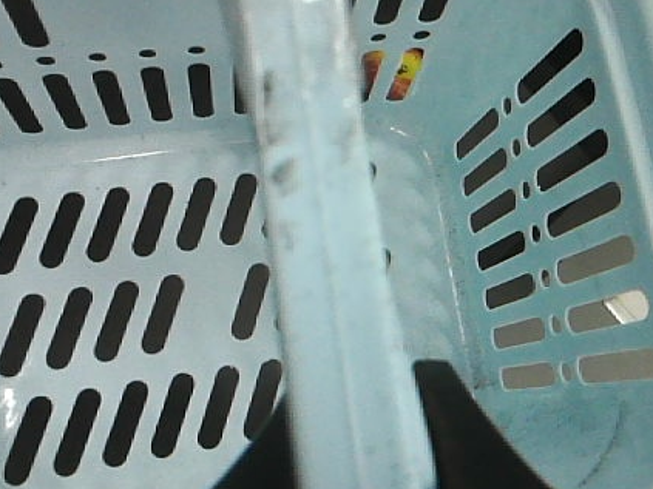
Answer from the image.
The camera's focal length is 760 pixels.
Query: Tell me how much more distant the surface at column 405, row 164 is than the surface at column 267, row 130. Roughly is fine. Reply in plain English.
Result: 253 millimetres farther.
